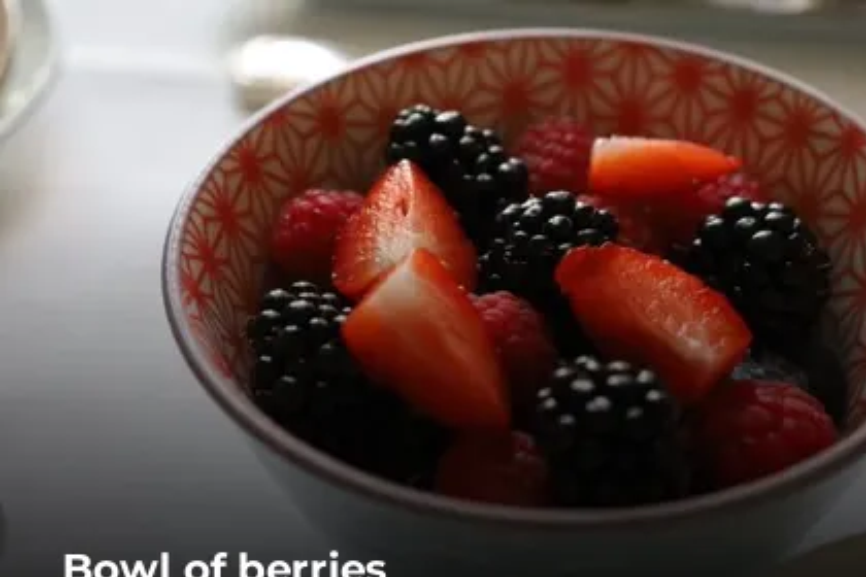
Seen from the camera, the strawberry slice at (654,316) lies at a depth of 11.4 inches.
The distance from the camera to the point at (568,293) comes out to 11.6 inches.
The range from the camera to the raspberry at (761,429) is 11.2 inches.
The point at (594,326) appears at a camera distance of 11.6 inches.
